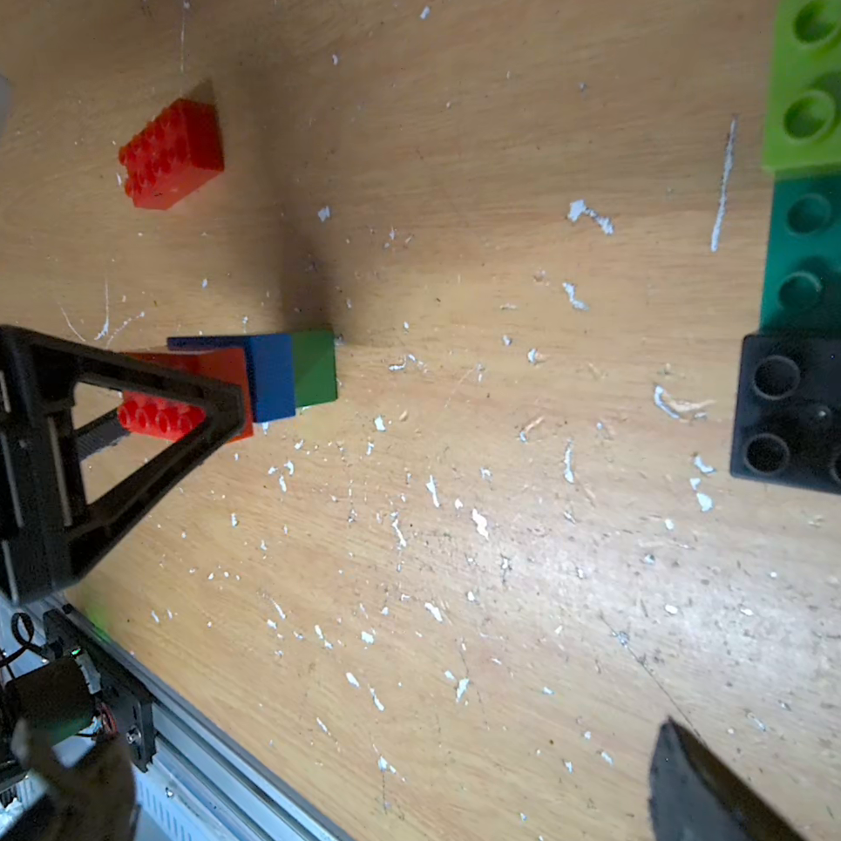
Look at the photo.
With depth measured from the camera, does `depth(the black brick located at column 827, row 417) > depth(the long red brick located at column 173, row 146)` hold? No.
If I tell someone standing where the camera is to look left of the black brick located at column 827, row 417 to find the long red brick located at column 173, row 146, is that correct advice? Yes.
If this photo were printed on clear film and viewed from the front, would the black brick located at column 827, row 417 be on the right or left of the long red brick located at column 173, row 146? Right.
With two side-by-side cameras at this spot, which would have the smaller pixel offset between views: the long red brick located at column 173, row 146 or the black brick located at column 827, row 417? The long red brick.
